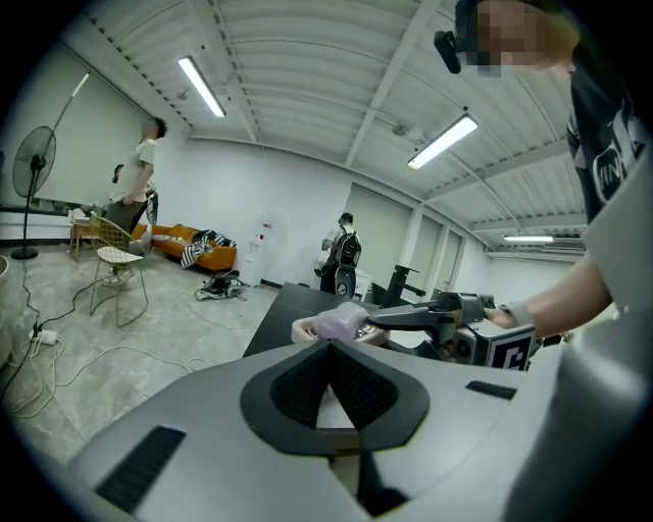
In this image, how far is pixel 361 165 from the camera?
9.135ft

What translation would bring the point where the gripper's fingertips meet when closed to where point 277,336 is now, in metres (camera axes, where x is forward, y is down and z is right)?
(0.120, 0.068, -0.089)

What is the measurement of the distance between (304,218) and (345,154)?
154.7 centimetres

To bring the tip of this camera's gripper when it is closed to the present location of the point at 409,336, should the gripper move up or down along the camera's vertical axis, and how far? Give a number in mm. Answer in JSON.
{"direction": "down", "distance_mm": 175}

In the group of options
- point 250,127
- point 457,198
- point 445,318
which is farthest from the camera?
point 457,198

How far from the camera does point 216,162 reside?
261.0 centimetres

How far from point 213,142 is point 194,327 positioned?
13.009 feet

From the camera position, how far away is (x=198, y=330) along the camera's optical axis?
1.030m

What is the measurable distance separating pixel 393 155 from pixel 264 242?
8.942 ft

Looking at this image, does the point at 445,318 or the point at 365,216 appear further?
the point at 365,216

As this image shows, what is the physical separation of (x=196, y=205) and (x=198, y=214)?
0.729 feet

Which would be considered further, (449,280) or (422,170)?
(449,280)

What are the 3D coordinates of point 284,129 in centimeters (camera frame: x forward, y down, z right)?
(231.3, -250.2, -80.0)

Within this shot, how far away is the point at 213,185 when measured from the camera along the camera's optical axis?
2650 mm

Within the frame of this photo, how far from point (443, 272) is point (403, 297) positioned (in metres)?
1.388

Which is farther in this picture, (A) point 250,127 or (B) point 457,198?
(B) point 457,198

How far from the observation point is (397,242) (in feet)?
10.853

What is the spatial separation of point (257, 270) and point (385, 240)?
2.691m

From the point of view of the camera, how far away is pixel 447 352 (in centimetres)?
15.0

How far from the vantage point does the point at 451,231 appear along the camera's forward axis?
3472 millimetres

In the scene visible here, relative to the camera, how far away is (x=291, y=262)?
2982 mm

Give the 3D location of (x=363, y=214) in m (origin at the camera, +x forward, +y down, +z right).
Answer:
(3.156, -1.027, 0.789)

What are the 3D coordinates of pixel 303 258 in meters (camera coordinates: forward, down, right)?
(3.005, -0.082, -0.457)

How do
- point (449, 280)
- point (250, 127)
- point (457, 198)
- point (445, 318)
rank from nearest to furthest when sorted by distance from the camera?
point (445, 318) < point (250, 127) < point (457, 198) < point (449, 280)

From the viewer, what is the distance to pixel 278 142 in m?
2.597

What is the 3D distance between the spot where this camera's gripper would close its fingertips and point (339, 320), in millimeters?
54

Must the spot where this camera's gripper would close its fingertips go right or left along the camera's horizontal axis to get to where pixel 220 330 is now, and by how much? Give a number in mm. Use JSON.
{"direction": "left", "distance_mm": 969}
